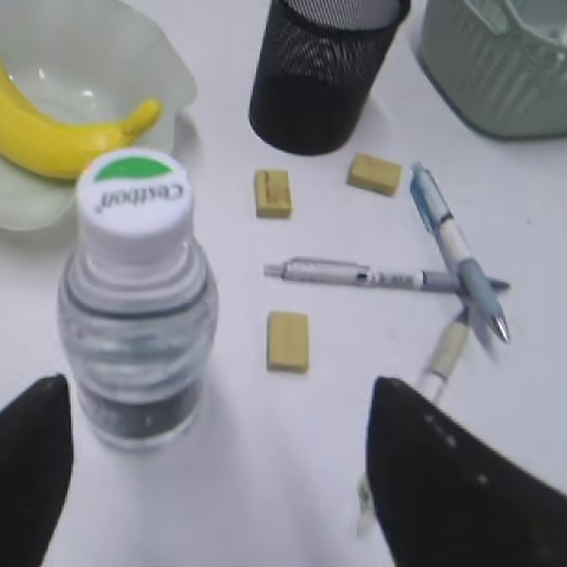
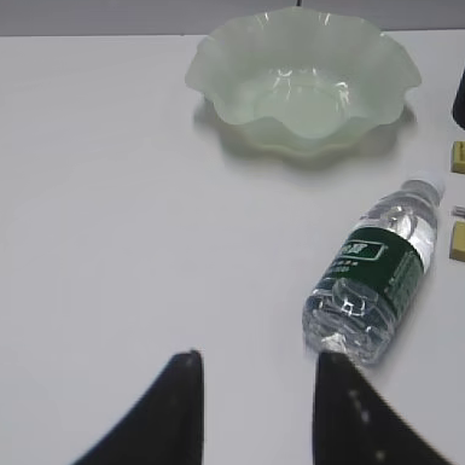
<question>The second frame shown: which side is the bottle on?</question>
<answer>right</answer>
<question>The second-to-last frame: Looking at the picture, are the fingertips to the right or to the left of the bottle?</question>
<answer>right</answer>
